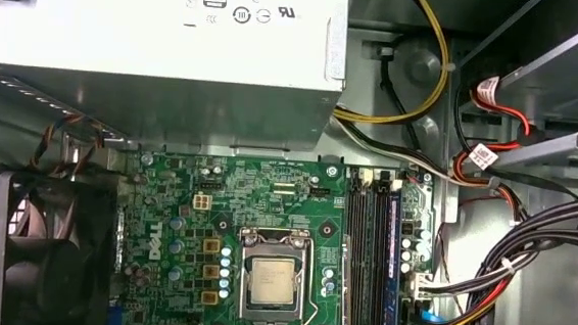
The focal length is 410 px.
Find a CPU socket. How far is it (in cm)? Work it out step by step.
Location: (277, 256)
Edge pixels: (240, 279), (310, 279)
Size in pixels = 310 - 240 = 70 px
Real size ≈ 5.0 cm
Distance from the camera = focal length * real size / size in pixels = 410 * 5.0 / 70 = 29.3 cm
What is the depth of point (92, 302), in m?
0.23
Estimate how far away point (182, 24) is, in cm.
15.1
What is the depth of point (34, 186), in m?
0.16
